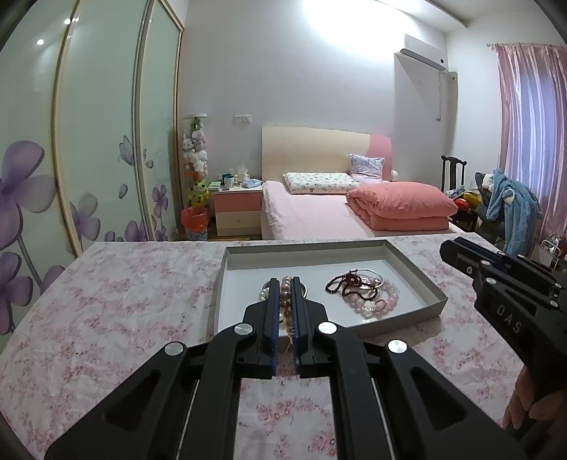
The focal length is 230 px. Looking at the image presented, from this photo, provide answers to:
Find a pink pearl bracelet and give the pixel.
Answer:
(284, 296)

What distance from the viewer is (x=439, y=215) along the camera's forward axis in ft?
4.083

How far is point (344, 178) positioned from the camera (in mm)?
2045

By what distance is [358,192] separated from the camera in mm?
1511

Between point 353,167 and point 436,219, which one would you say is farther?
point 353,167

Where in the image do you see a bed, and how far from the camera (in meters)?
(322, 210), 1.554 meters

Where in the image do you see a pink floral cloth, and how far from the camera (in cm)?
[121, 301], 27.8 cm

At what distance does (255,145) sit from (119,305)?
2117 mm

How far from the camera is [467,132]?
199.9 centimetres

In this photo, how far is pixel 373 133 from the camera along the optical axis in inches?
88.23

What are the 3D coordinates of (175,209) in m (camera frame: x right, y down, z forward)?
(-1.075, -0.205, 2.053)

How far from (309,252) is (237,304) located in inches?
6.76

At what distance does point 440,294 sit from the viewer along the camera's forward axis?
27.3cm

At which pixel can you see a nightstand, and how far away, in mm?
(238, 210), 2038 mm

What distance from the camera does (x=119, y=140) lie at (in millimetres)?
1001

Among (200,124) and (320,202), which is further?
(200,124)

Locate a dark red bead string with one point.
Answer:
[349,282]

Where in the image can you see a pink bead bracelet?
(380, 301)

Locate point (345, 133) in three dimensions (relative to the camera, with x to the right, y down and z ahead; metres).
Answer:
(0.646, -1.016, 2.156)

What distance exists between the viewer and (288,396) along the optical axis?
7.12 inches

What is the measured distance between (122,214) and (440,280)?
1494 millimetres

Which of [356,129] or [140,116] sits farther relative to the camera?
[356,129]

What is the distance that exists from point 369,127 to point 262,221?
1.598 m
